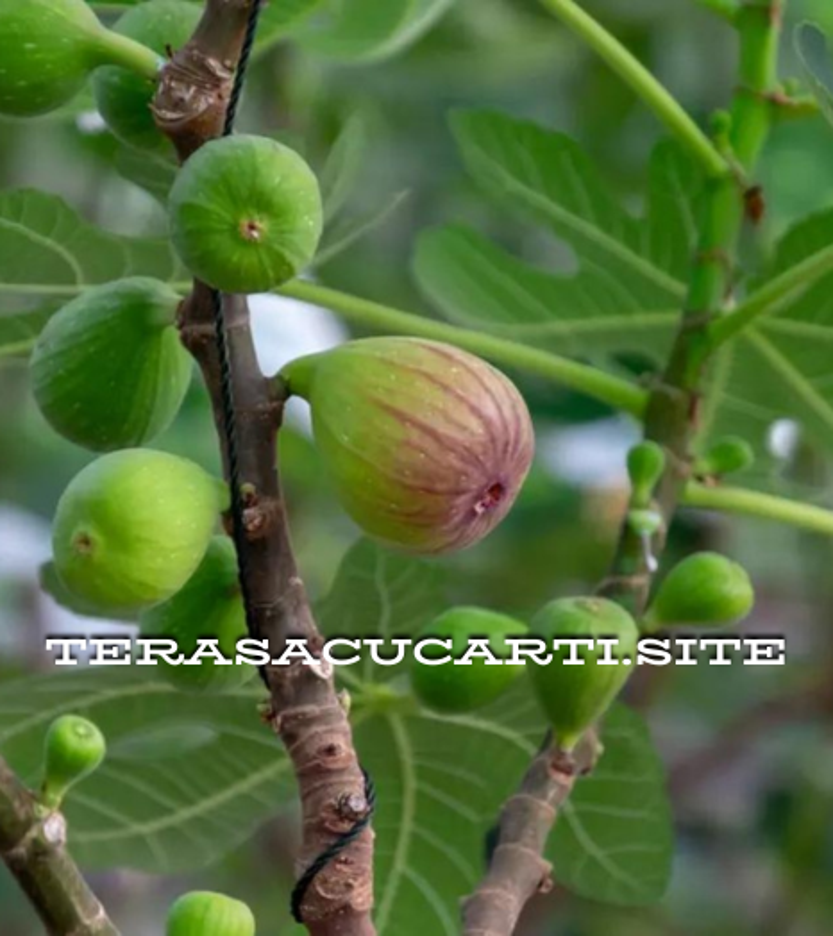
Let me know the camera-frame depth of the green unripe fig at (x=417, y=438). 62.4 centimetres or so.
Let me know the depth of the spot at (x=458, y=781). 82.1 centimetres or so.
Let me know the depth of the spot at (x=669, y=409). 79.7 centimetres or so.
